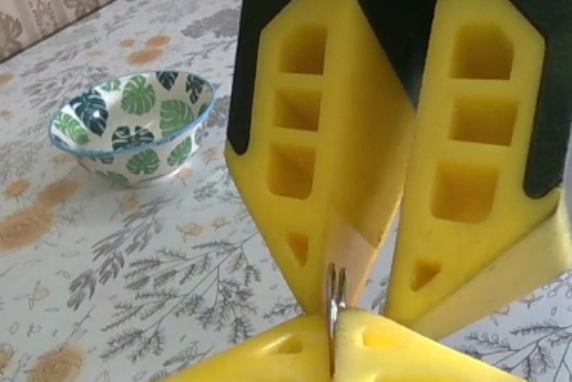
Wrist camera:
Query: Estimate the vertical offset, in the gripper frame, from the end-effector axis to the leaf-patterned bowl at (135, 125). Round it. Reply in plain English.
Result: The up/down offset of the leaf-patterned bowl at (135, 125) from the tool axis, in the tool frame, is 6 in down.
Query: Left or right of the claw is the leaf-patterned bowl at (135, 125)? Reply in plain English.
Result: The side of the gripper that the leaf-patterned bowl at (135, 125) is on is the left.
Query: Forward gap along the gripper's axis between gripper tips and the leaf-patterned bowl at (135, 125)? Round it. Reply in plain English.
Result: The remaining forward travel before the fingers are even with the leaf-patterned bowl at (135, 125) is 15 in.
